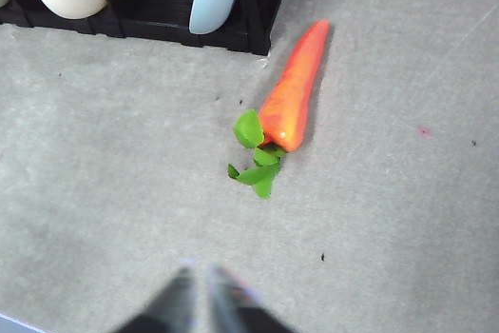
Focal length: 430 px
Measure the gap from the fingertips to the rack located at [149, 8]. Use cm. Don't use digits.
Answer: forty centimetres
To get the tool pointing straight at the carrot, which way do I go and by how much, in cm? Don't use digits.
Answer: right by seven centimetres / up by zero centimetres
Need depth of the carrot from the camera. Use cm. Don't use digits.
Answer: thirty-five centimetres
